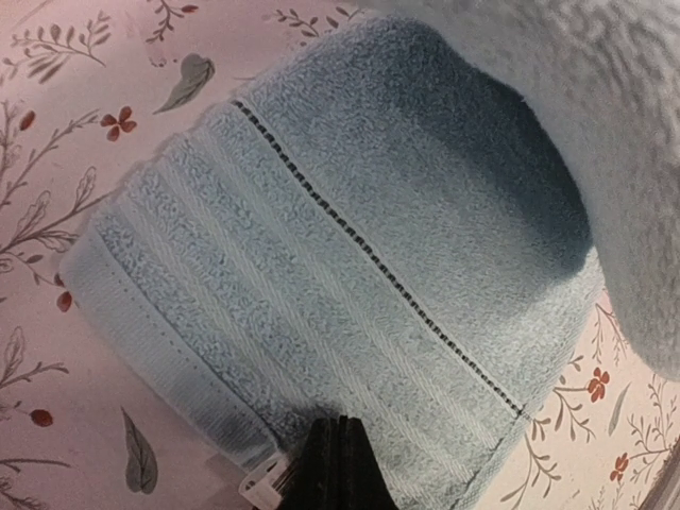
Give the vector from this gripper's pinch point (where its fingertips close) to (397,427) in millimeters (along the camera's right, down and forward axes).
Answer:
(19, 4, 9)

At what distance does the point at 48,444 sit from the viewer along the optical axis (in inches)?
2.92

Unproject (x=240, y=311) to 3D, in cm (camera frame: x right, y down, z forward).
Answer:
(-2.7, 1.7, 9.9)

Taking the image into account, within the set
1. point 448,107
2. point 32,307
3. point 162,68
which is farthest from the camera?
point 448,107

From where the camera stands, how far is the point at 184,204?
0.10 metres

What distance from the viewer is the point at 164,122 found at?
0.340 ft

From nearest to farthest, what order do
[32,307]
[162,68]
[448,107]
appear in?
[32,307]
[162,68]
[448,107]

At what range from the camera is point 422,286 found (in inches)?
4.50

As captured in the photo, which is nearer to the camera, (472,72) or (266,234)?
(266,234)

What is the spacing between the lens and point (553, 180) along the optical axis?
14.0 centimetres

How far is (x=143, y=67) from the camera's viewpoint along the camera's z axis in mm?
105

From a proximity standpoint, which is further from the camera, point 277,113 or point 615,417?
point 615,417

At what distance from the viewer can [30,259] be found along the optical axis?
8.4 cm

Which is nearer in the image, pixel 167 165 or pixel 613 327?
pixel 167 165

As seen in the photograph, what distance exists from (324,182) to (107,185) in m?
0.07

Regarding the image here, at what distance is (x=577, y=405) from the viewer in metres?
0.13

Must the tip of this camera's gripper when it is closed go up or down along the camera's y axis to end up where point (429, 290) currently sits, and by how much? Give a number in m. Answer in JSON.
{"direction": "up", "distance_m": 0.039}

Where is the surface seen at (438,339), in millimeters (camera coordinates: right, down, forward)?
(33, 29, 112)

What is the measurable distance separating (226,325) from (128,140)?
6.7 centimetres

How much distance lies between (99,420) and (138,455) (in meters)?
0.01

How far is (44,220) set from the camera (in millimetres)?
87

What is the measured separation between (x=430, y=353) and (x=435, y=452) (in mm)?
34

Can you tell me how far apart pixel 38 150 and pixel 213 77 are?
66mm

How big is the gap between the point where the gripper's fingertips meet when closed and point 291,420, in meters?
0.01

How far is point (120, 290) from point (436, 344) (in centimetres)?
9.8

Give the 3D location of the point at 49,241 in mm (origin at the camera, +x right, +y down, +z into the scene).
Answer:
(-88, -3, 87)

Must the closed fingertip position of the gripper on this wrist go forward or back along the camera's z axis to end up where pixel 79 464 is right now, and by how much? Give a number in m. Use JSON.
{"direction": "back", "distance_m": 0.018}
